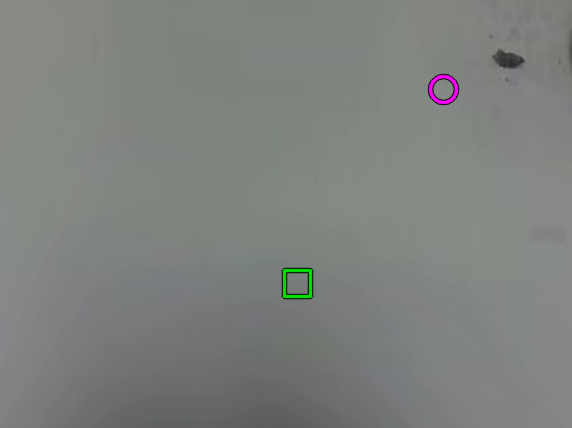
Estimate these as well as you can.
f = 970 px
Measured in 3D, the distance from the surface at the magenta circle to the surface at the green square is 0.110 m.
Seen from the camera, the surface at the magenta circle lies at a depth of 0.405 m.
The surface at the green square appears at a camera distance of 0.357 m.
